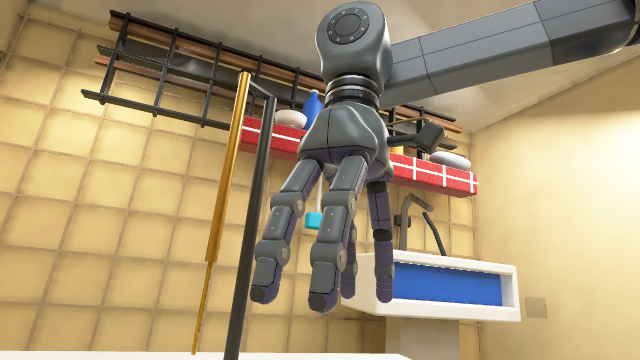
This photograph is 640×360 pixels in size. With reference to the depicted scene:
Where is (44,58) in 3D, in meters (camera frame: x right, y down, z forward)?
(-1.888, -0.833, 2.130)

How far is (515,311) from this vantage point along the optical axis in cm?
216.3

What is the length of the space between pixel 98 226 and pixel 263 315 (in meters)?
1.240

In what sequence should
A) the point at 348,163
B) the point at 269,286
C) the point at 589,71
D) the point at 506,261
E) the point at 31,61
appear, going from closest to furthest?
1. the point at 269,286
2. the point at 348,163
3. the point at 31,61
4. the point at 589,71
5. the point at 506,261

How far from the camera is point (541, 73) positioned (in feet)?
7.908

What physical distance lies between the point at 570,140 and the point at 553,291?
118.1cm

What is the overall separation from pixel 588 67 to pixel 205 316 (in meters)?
3.282

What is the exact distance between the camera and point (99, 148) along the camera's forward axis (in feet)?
6.951

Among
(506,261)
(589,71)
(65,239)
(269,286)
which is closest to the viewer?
(269,286)

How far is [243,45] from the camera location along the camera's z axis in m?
2.414

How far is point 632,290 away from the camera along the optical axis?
1944 mm

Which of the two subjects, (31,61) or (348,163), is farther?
(31,61)

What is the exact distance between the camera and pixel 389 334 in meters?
2.168

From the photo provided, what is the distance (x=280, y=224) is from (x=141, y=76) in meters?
2.450

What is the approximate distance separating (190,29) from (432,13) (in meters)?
1.706

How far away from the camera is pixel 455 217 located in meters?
3.104

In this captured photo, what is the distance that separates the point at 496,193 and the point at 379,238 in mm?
3116

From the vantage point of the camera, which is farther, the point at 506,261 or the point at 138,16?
the point at 506,261

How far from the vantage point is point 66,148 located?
6.724ft

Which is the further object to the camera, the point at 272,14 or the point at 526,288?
the point at 526,288

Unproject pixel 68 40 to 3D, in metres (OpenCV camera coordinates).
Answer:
(-1.790, -0.993, 2.212)

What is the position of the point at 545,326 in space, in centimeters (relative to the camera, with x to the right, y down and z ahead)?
(172.1, 111.8, 237.1)

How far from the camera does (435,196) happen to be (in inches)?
121.10
